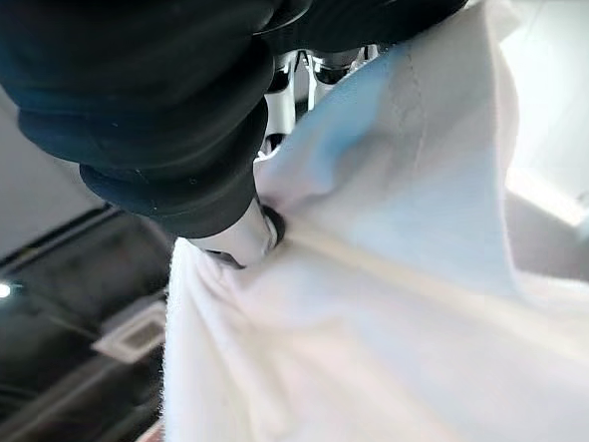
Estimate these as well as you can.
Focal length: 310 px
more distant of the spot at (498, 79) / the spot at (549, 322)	The spot at (549, 322).
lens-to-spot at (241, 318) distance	9.9 cm.
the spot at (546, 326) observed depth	11.1 cm.
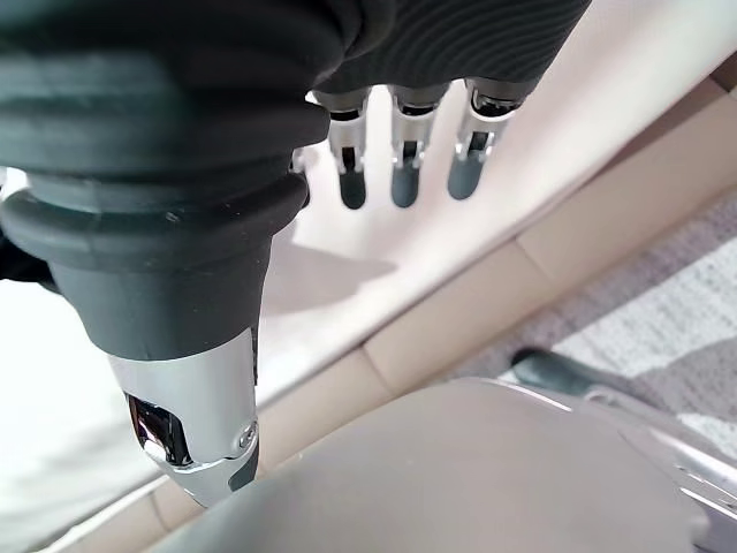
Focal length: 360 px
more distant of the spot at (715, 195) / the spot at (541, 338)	The spot at (541, 338).
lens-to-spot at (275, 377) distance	41.9 cm.
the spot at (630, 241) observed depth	35.4 cm.
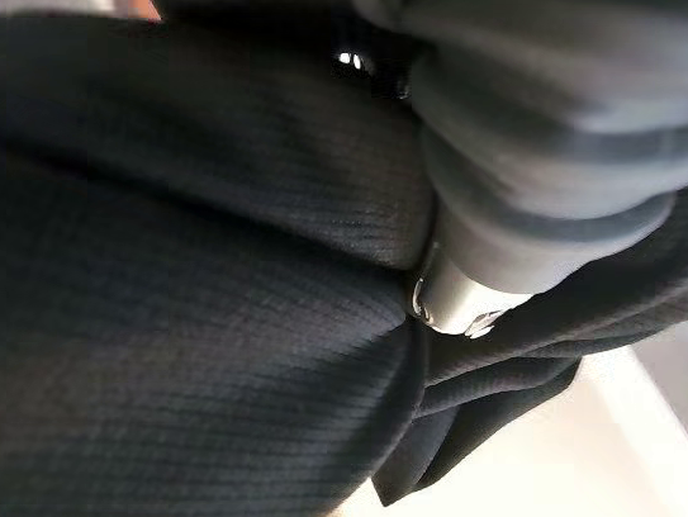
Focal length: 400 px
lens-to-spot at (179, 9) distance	6.7 cm.
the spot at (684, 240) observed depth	6.5 cm.
